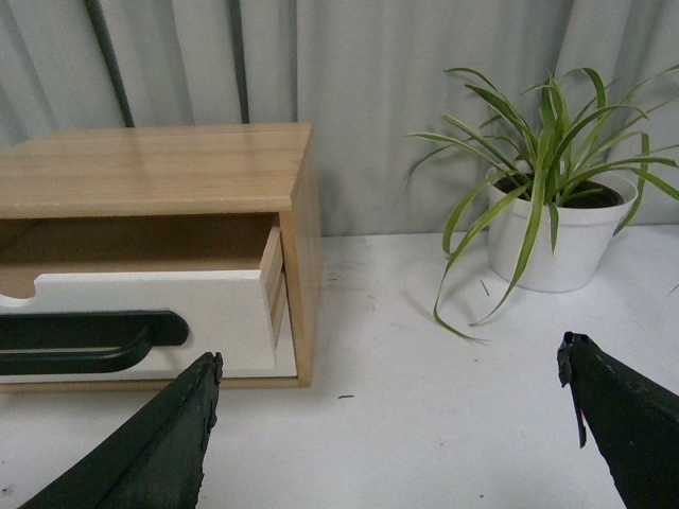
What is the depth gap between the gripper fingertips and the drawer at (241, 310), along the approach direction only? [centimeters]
about 13.1 cm
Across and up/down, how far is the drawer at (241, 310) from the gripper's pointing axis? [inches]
2.7 in to the left and 3.4 in down
